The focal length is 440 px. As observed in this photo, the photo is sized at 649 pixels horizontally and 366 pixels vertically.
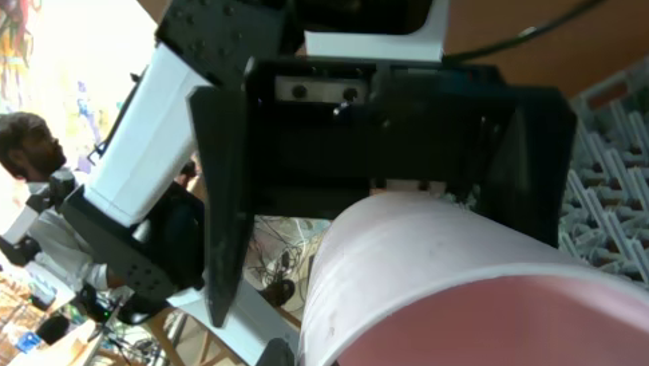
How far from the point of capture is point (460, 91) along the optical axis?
0.159m

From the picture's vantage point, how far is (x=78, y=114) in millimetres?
2699

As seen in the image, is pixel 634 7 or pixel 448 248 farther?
pixel 634 7

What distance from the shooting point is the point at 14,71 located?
2.572 meters

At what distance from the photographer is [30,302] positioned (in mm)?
2771

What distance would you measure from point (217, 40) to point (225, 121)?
0.105 meters

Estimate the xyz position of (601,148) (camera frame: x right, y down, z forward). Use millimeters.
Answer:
(423, -52, 691)

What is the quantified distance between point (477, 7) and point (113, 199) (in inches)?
28.00

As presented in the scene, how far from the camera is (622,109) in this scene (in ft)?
2.321

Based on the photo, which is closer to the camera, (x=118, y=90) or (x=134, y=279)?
(x=134, y=279)

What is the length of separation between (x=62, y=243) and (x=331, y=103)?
5.210 feet

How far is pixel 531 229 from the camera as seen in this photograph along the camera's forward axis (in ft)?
0.446

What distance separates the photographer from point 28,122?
1626 millimetres

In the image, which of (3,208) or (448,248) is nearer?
(448,248)

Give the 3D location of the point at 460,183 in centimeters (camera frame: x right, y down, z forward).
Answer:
(5.5, 0.0, 17.8)

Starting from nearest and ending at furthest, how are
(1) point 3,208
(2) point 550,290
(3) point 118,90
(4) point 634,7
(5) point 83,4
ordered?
(2) point 550,290, (4) point 634,7, (5) point 83,4, (3) point 118,90, (1) point 3,208

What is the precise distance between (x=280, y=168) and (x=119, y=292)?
1692 millimetres

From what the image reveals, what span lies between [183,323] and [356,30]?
9.309 ft

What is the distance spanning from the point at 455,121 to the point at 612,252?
533mm

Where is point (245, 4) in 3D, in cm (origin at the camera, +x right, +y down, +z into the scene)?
(-4.1, -9.1, 22.4)

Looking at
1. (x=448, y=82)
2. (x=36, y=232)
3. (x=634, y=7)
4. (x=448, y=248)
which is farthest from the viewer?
(x=36, y=232)

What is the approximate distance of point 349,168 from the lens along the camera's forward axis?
0.181m

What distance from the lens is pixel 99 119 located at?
8.903ft
